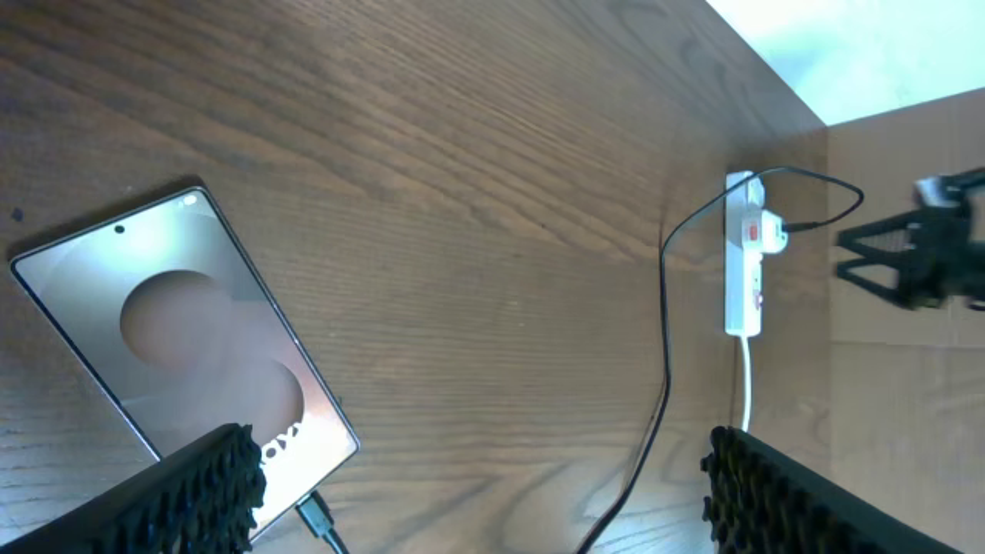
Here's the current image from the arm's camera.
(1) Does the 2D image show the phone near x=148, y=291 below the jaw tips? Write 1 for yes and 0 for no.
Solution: 0
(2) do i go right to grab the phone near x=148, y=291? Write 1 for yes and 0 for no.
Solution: 0
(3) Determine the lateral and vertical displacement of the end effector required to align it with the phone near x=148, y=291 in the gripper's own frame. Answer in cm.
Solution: left by 15.3 centimetres and down by 2.9 centimetres
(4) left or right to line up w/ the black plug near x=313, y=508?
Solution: left
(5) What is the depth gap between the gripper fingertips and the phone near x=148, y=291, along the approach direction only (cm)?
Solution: 12.2 centimetres
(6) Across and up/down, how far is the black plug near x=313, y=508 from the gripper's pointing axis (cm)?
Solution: left by 9.9 centimetres and down by 15.8 centimetres
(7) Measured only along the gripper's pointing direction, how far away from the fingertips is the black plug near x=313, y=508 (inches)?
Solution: 4.5 inches
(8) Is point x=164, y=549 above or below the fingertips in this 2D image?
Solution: below
